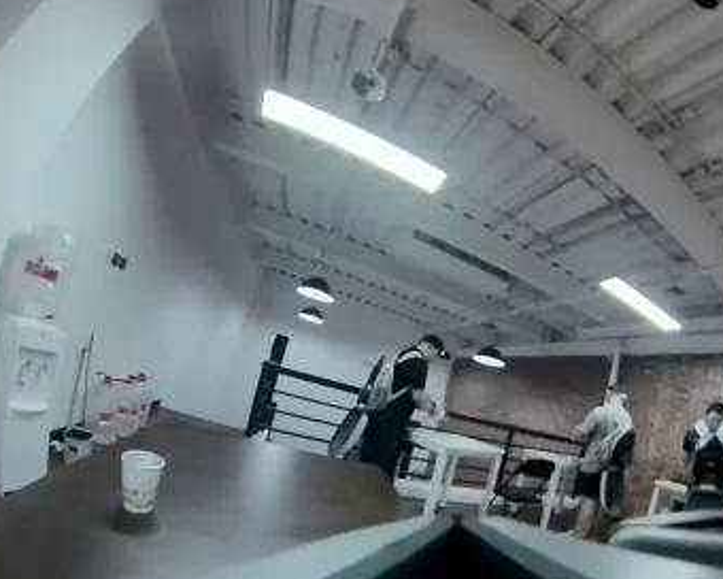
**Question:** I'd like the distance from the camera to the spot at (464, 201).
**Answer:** 298.1 centimeters.

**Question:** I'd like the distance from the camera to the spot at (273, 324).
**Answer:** 575.5 centimeters.

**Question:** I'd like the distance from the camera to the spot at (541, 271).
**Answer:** 326.1 centimeters.

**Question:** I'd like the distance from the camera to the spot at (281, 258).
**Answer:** 569.1 centimeters.

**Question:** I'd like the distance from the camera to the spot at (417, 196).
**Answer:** 311.6 centimeters.

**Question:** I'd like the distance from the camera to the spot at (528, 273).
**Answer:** 322.2 centimeters.

